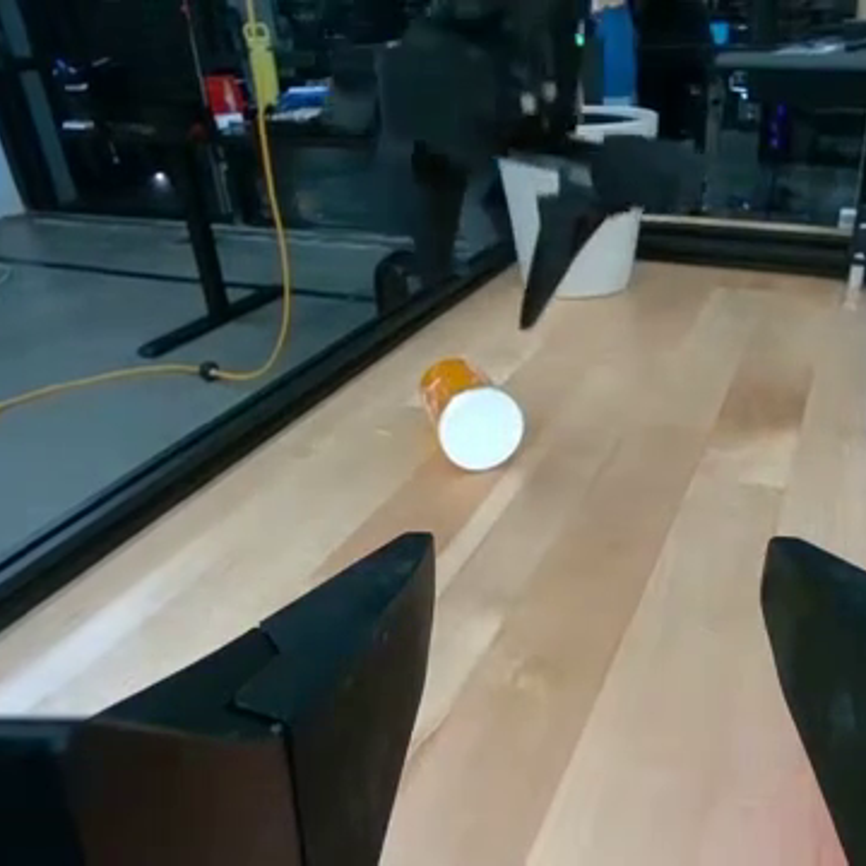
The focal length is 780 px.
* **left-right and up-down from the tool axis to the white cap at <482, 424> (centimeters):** left by 4; down by 8
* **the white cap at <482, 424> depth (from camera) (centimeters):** 41
